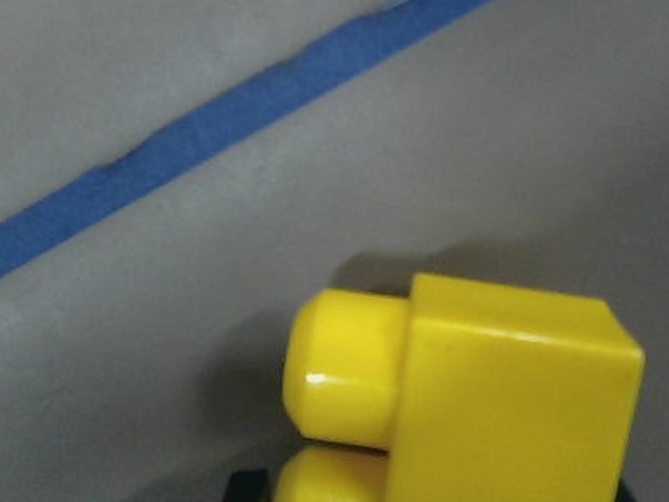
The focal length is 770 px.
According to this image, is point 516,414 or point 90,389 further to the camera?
point 90,389

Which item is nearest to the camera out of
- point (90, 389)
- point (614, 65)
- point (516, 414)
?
point (516, 414)

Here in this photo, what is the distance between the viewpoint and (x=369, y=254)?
0.17 metres

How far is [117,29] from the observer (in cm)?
15.8

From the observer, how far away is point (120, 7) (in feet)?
0.51

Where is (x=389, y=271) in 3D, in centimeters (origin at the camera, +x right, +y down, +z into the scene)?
(1.2, 0.4, 16.5)

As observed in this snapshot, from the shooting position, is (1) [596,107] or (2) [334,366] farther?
(1) [596,107]

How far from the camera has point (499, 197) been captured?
161mm

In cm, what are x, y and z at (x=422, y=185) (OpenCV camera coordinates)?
(1.9, -1.4, 16.1)

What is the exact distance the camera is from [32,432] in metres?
0.18

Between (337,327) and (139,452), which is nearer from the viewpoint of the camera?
(337,327)

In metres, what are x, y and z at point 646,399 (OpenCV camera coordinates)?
(0.069, 0.033, 0.169)

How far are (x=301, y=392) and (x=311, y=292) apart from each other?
0.121 ft

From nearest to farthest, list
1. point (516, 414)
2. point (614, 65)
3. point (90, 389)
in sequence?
point (516, 414)
point (614, 65)
point (90, 389)

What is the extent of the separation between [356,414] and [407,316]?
19mm

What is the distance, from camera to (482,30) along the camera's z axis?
153 mm

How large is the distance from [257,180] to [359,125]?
0.080ft

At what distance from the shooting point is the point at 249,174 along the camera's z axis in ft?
0.53

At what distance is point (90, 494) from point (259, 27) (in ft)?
0.37

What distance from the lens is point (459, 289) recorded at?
0.14 metres

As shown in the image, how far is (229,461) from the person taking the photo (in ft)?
0.58

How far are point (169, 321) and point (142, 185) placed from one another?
0.099 feet
